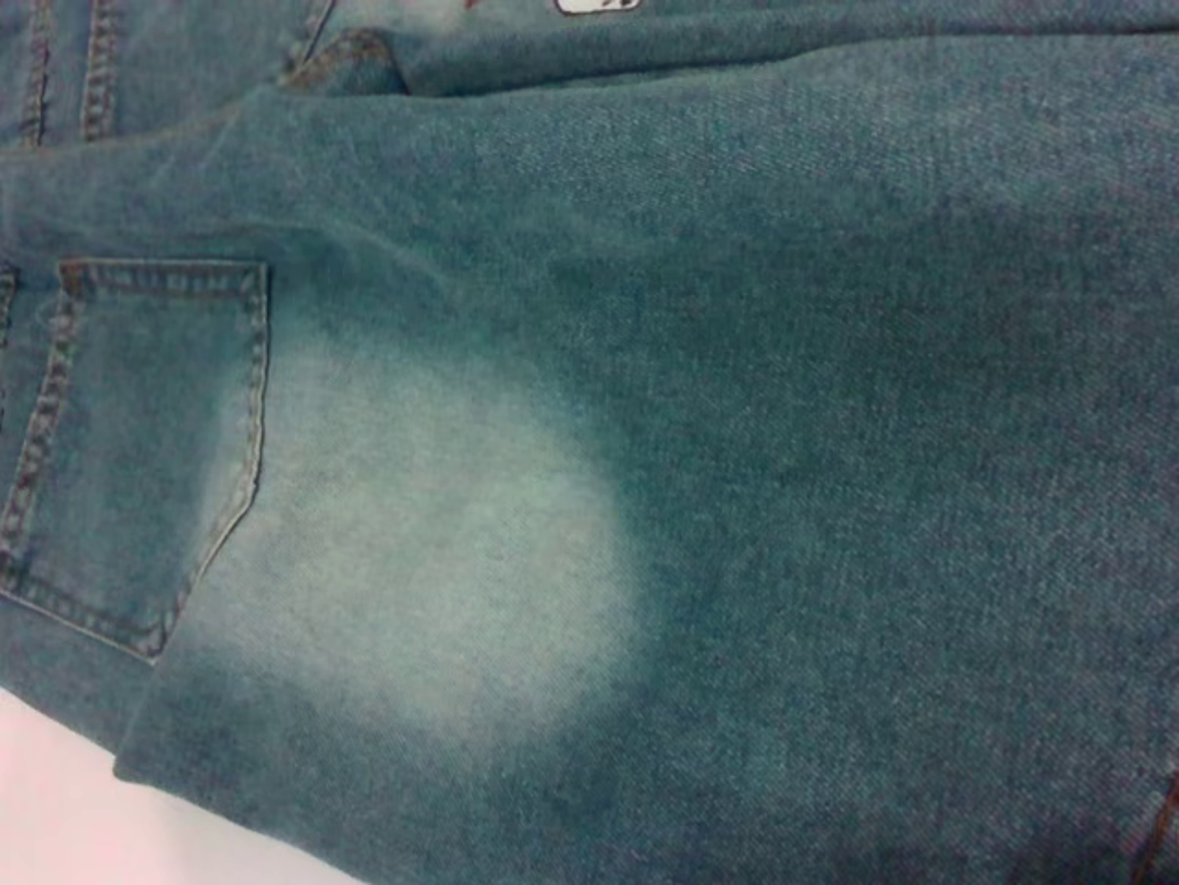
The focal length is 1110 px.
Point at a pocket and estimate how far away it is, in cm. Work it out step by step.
Position in the image: (140, 452)
Opposite edges: (95, 637), (184, 262)
Span in pixels = sqrt((184 - 95)^2 + (637 - 262)^2) = 385 px
Actual span ≈ 11.4 cm
Distance = focal length * actual span / span in pixels = 1110 * 11.4 / 385 = 32.9 cm
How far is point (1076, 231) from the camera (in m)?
0.19
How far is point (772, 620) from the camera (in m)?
0.21
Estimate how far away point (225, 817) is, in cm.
28.9
